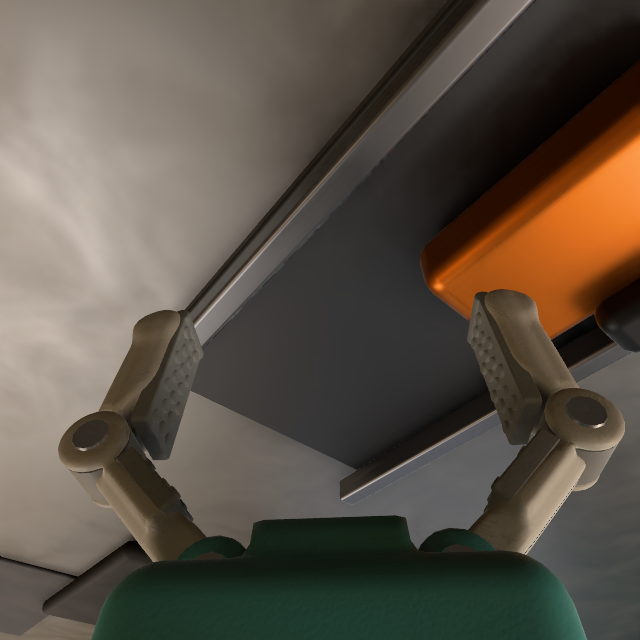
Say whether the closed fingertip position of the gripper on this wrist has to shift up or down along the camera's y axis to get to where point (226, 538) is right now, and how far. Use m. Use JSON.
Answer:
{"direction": "down", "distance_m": 0.033}

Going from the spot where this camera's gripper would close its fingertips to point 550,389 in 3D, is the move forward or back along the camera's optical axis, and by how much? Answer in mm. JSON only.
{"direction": "back", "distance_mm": 31}

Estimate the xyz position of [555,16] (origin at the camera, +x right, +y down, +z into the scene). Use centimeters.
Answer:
(5.7, -7.3, 11.3)

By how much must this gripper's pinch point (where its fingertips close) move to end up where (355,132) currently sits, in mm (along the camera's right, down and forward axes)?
(6, -49, 1)

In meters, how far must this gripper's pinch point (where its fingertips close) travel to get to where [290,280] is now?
0.05

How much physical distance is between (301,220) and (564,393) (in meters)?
0.08

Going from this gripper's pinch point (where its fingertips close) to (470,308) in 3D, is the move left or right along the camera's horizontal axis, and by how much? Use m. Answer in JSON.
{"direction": "right", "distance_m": 0.042}

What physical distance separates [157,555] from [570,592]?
0.43 meters

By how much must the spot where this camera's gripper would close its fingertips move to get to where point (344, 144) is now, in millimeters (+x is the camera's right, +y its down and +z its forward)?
(4, -47, 4)

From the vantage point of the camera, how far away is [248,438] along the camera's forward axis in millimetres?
243

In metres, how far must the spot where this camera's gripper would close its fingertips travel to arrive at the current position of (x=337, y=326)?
0.06

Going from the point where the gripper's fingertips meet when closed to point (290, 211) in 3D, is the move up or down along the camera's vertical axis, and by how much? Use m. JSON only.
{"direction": "up", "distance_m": 0.032}

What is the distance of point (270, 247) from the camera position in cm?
14.0

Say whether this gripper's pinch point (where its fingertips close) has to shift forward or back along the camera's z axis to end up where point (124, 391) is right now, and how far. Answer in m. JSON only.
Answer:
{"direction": "back", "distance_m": 0.023}

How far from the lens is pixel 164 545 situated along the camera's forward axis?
2.99 inches

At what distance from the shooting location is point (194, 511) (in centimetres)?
29.6

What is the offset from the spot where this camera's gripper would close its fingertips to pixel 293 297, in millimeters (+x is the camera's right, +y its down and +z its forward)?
(-13, -9, 50)

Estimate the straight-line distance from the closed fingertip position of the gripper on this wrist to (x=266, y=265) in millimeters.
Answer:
36

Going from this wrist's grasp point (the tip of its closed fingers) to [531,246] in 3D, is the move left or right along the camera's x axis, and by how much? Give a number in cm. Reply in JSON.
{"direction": "right", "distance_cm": 5.3}

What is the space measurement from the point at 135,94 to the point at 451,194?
97mm
